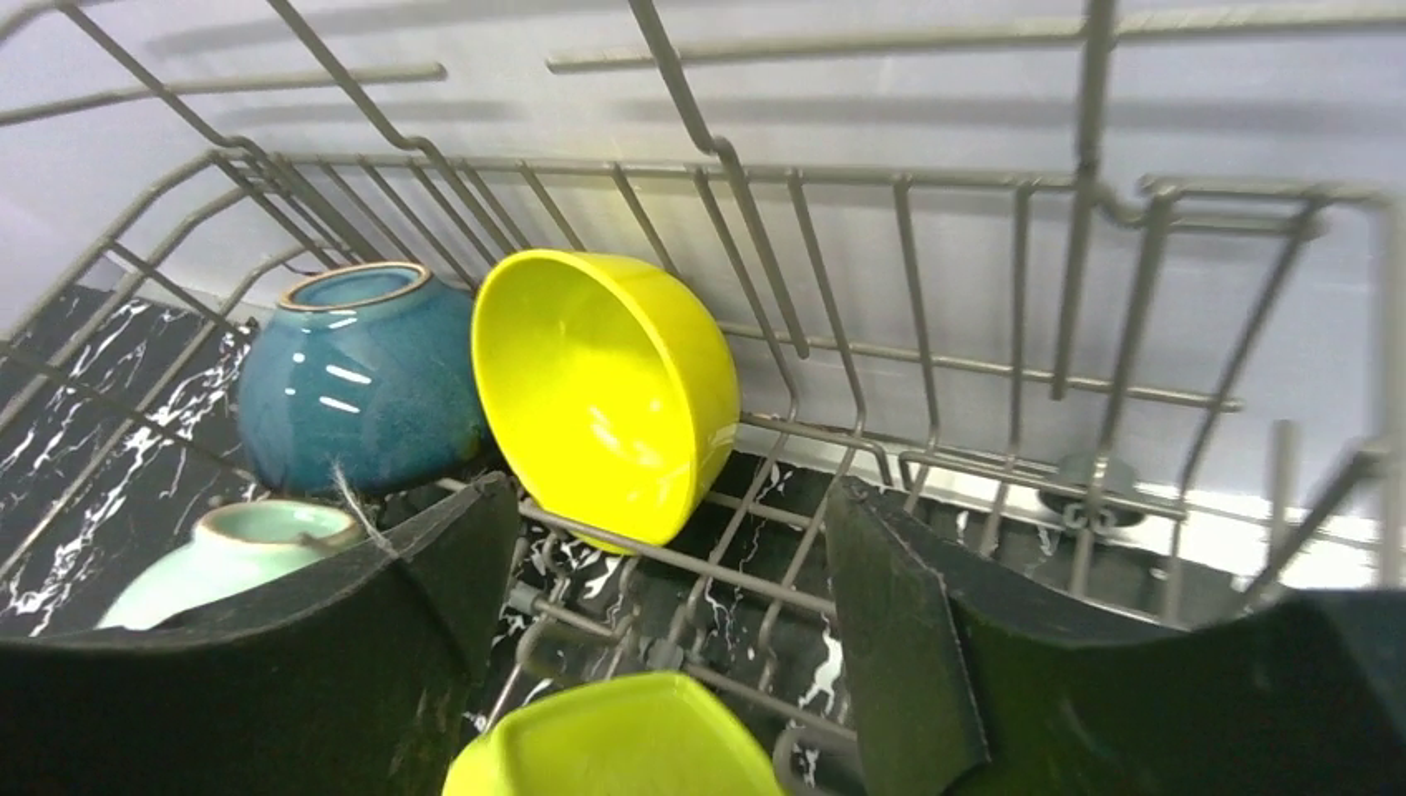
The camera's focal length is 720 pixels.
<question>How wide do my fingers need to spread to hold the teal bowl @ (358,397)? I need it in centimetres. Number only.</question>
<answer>9.0</answer>
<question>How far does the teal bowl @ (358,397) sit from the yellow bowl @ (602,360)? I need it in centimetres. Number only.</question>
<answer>9.4</answer>
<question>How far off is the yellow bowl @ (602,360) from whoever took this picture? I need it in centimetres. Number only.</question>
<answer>29.5</answer>
